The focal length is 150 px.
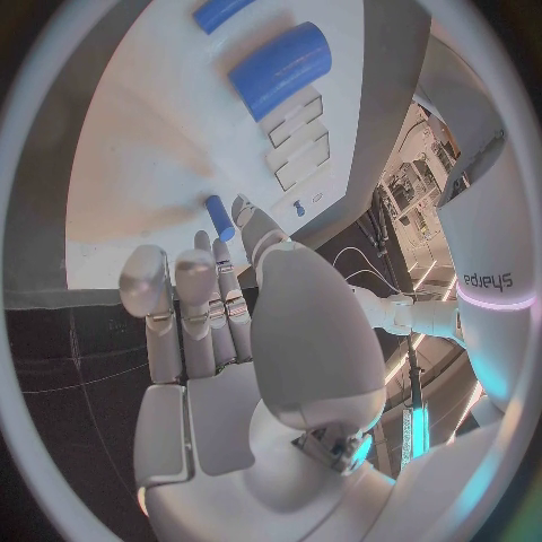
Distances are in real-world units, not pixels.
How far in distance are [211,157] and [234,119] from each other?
3.4cm

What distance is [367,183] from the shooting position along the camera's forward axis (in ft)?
1.129

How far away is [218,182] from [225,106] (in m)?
0.065

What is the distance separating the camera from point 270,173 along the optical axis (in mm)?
167

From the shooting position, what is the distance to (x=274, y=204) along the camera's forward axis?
225 mm

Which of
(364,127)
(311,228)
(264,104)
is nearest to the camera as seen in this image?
(264,104)

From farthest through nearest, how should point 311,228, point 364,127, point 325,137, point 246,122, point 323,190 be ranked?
1. point 311,228
2. point 323,190
3. point 364,127
4. point 325,137
5. point 246,122

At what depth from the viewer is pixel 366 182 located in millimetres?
333

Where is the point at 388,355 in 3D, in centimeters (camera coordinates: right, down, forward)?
(96.7, 53.0, 88.6)

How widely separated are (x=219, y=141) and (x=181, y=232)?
0.104m

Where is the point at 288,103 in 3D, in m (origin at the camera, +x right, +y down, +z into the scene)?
(0.020, -0.115, 0.100)

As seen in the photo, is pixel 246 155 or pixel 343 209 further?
pixel 343 209

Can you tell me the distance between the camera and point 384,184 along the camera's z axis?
2.158 meters

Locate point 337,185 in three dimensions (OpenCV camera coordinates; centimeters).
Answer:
(14.6, -13.8, 27.1)

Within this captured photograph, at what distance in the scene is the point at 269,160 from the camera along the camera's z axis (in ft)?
0.464

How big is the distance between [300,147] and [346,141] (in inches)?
3.97

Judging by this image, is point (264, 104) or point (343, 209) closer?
point (264, 104)

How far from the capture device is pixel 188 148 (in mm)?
96

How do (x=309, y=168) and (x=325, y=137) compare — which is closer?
(x=325, y=137)

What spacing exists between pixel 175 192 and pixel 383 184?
3302mm

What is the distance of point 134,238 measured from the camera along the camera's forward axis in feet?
0.431

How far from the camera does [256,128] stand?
0.364 feet

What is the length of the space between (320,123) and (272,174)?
0.241ft
